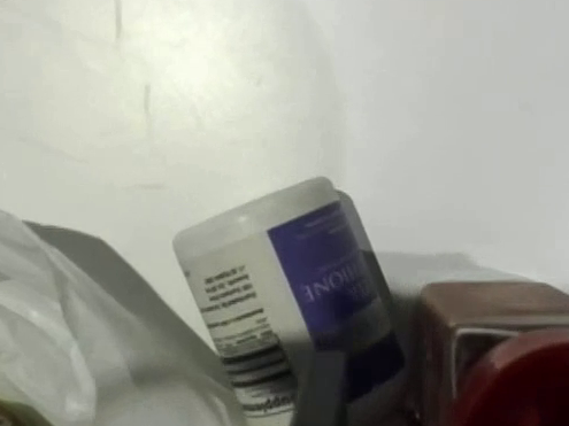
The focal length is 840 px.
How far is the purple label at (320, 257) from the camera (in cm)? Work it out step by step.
Real span ~ 2.9 cm
Edges: (303, 216), (346, 320)
Span in the image = sqrt((346 - 303)**2 + (320 - 216)**2) = 113 px
Depth = focal length * real span / span in the image = 840 * 2.9 / 113 = 21.6 cm
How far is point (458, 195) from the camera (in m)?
0.26
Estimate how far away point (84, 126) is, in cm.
24.8
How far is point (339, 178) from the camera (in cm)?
25.4
